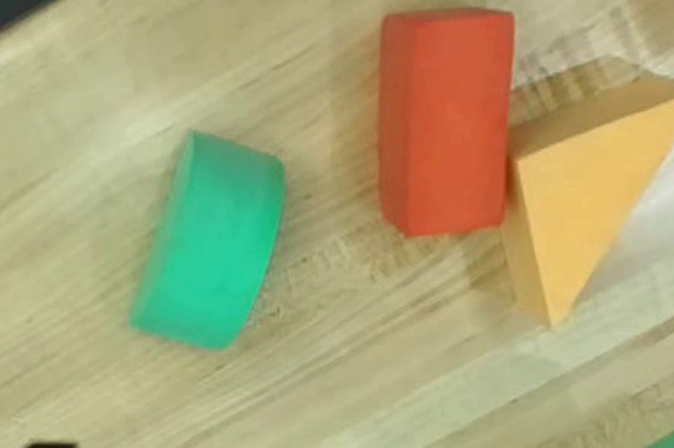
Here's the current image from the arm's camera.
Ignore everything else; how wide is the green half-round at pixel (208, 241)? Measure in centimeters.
4.2 cm

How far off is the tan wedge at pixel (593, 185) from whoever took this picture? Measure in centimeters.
40.1 cm

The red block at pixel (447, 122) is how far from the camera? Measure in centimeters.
38.4 cm

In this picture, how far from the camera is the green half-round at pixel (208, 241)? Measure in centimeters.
39.3 cm

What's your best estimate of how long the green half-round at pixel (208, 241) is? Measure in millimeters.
77 mm

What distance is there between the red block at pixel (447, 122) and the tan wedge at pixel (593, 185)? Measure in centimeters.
6.2 cm

